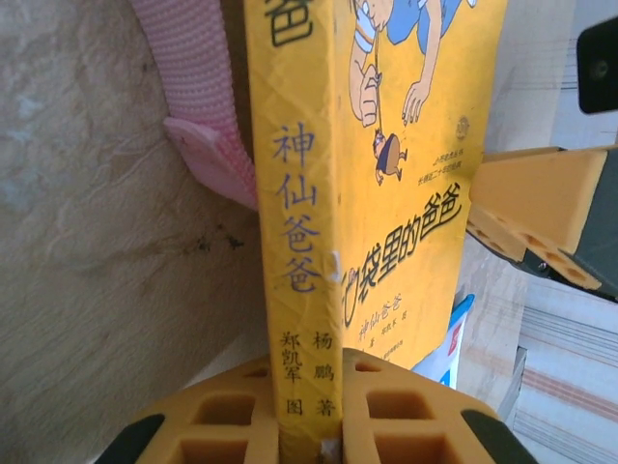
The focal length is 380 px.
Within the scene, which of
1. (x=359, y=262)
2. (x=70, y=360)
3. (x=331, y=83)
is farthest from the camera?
(x=359, y=262)

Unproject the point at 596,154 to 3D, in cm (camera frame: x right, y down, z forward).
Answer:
(9.5, -2.5, 12.1)

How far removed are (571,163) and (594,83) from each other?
97 mm

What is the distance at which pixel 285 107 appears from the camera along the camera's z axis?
0.05m

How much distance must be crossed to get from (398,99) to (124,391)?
0.320ft

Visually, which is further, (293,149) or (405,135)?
(405,135)

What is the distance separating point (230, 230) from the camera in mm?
92

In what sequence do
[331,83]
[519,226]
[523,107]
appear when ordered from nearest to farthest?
[331,83]
[519,226]
[523,107]

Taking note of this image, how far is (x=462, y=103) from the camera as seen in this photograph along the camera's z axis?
0.14 meters

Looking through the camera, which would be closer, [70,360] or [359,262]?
[70,360]

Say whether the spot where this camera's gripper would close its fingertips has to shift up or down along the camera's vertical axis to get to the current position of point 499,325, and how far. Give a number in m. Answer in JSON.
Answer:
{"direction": "down", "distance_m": 0.057}

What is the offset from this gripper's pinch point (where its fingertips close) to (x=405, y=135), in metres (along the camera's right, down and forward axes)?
(0.029, -0.062, 0.017)

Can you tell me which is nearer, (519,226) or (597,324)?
(519,226)

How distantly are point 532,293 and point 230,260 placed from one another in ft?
1.73

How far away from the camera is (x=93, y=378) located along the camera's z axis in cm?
7.4

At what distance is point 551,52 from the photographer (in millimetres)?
289

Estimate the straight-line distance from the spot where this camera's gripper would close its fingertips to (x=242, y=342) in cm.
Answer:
2.0

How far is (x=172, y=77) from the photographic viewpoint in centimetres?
6.9

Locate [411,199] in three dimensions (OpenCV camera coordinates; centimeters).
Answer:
(3.5, -1.0, 12.5)

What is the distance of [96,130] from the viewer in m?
0.07

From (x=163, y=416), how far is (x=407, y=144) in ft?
0.31

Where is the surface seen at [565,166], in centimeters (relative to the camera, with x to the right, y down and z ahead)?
(8.8, -2.1, 12.6)

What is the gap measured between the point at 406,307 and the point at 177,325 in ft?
0.29

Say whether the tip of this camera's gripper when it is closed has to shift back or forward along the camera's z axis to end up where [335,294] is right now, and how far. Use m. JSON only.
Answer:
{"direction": "back", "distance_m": 0.038}

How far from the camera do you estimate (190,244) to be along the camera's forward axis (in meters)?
0.08

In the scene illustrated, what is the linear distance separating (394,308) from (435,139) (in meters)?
0.06

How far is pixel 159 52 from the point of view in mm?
68
